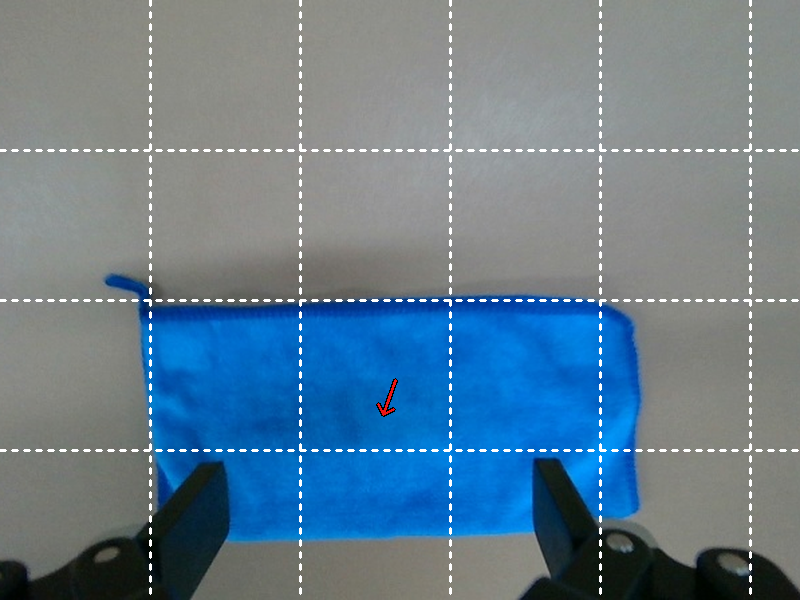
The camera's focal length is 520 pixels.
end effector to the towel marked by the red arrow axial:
0.138m
